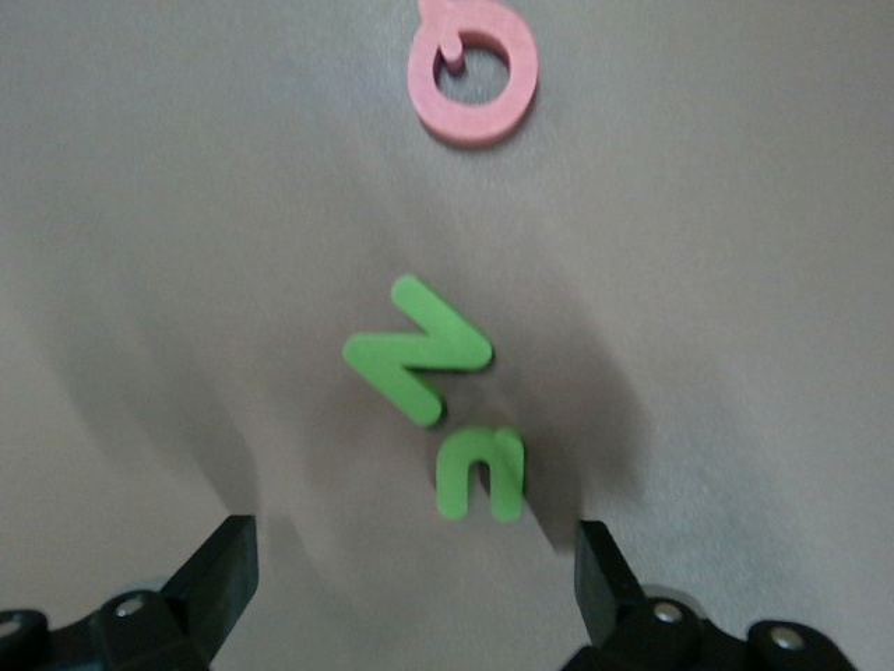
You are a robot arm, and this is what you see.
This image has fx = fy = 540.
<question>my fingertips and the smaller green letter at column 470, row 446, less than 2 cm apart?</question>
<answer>No</answer>
